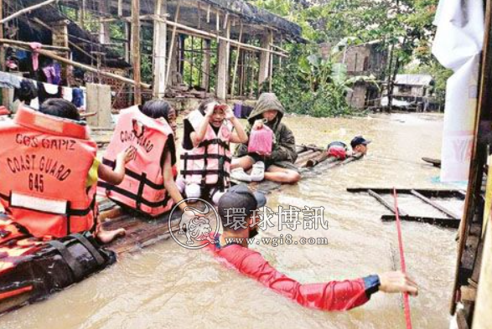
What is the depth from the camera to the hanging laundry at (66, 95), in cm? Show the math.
Opposite edges: (68, 86), (68, 101)
Real size parallel to the image plane ≈ 30.4 cm
Size in the image = 101 - 86 = 15 px
Focal length ≈ 400 px
Depth = focal length · real size / size in the image = 400 · 30.4 / 15 = 810.7 cm
